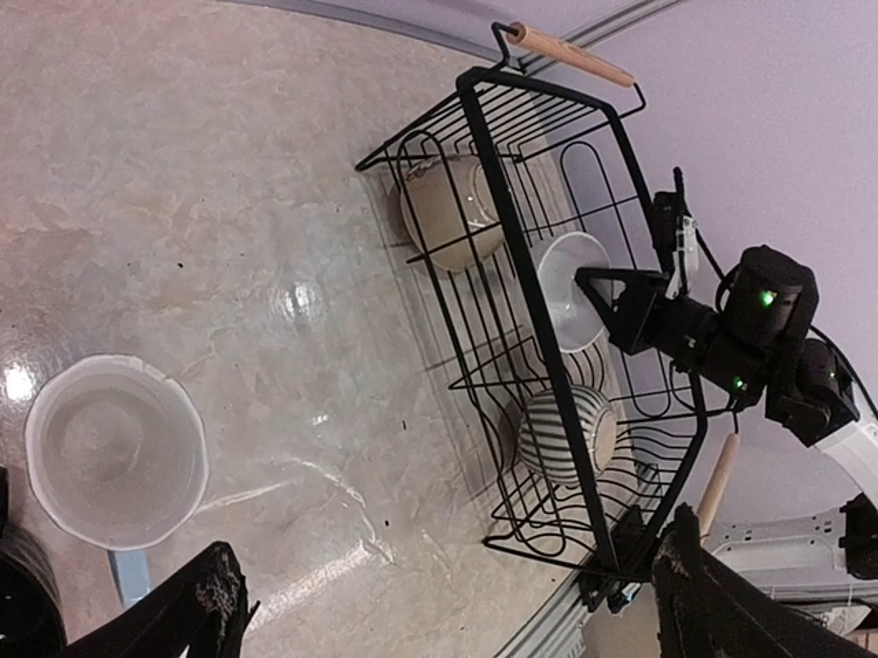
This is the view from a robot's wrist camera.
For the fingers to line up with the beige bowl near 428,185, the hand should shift 0.009 meters to the left.
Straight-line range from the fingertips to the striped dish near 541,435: 0.373 meters.
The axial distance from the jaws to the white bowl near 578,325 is 0.347 meters.
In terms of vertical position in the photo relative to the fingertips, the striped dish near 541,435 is further up.
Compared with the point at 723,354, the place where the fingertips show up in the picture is lower.
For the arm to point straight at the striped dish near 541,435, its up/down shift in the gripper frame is 0.202 meters down.
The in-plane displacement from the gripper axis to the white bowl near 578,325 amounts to 0.133 meters to the right and 0.108 meters down.
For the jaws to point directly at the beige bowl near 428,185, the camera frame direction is up.
